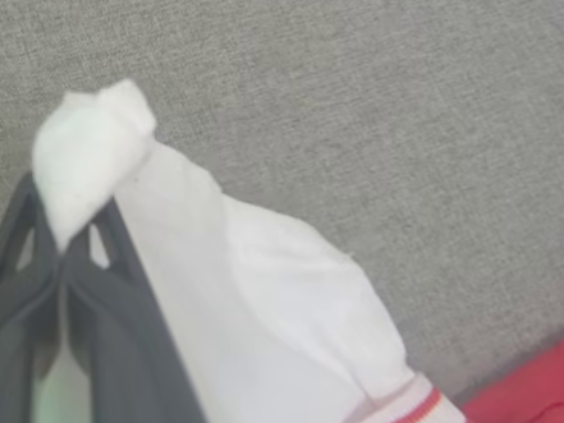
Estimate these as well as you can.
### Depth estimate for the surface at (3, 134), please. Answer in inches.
I'd say 6.3 inches.

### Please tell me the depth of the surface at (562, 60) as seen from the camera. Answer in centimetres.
Somewhere near 26.8 centimetres.

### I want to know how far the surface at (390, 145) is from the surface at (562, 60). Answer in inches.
About 3.6 inches, straight-line.

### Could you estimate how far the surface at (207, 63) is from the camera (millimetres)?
Looks like 196 millimetres.

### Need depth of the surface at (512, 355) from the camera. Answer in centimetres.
It's about 22.6 centimetres away.

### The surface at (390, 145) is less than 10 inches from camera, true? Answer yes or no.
Yes.

